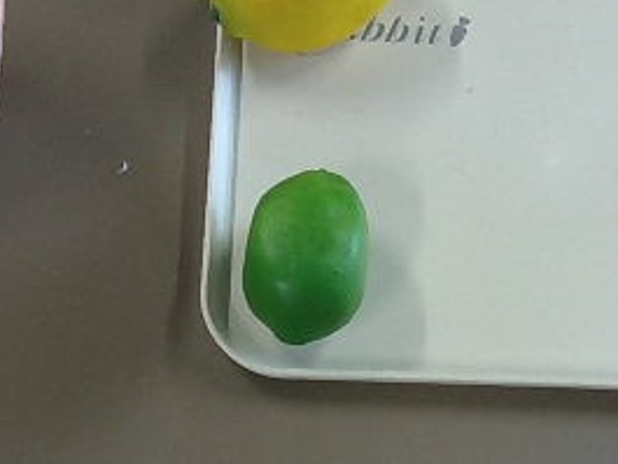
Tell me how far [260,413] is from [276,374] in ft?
0.058

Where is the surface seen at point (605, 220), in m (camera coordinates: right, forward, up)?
(0.129, 0.474, 0.005)

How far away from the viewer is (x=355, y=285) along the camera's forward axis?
413 millimetres

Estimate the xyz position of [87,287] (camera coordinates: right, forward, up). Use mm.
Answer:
(-91, 443, -23)

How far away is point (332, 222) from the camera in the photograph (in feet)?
1.354

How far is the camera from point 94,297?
17.39 inches

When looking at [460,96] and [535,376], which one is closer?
[535,376]

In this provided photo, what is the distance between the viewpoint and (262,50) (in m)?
0.498

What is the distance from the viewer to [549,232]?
469 millimetres

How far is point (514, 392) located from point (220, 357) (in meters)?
0.120

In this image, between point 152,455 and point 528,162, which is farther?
point 528,162

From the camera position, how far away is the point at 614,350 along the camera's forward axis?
1.469ft

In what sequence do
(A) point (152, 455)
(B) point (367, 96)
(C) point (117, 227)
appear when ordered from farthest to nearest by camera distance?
1. (B) point (367, 96)
2. (C) point (117, 227)
3. (A) point (152, 455)

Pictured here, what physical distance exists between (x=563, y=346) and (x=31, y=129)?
9.64 inches

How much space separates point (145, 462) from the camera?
1.357ft

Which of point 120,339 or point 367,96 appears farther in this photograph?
point 367,96

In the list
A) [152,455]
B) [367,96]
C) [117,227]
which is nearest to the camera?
[152,455]

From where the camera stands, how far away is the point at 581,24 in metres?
0.519

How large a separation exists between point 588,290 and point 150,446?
0.636 feet

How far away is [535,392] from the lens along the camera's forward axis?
43.8cm

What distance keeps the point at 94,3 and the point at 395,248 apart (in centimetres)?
18.1

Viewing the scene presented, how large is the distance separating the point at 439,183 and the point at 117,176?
5.48 inches

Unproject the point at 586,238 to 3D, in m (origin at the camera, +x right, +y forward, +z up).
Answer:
(0.120, 0.470, -0.003)
